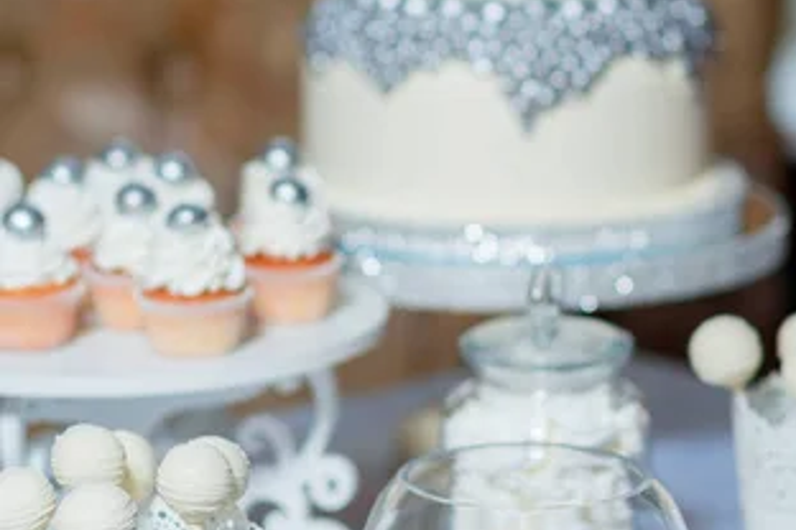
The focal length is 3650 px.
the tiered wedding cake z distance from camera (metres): 2.16
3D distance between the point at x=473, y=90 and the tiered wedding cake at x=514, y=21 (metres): 0.05
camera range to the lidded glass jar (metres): 1.98
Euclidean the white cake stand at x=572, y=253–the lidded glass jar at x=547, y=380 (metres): 0.15
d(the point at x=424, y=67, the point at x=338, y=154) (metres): 0.10
